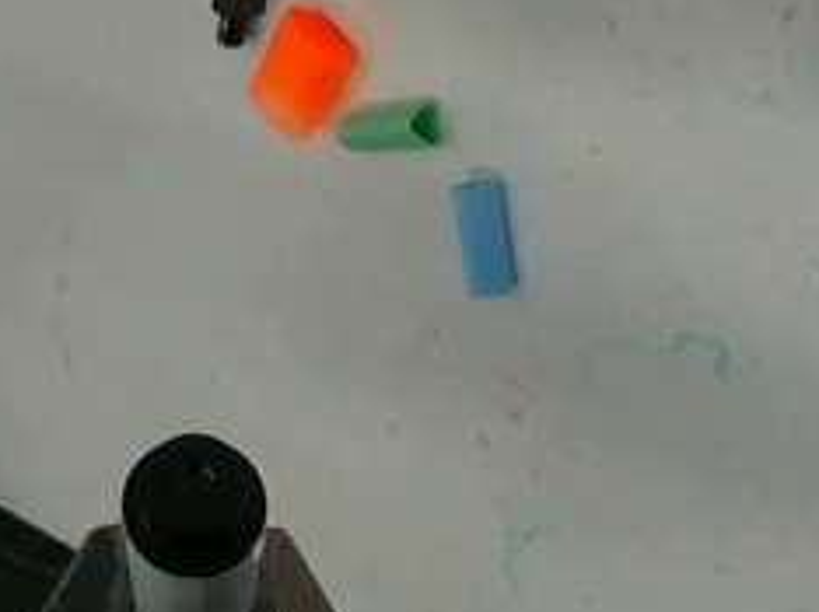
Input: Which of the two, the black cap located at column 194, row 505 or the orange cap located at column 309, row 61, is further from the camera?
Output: the orange cap
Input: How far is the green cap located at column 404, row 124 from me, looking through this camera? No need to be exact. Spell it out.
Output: thirty-seven centimetres
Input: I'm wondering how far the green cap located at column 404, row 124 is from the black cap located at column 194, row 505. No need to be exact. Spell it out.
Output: twenty-six centimetres
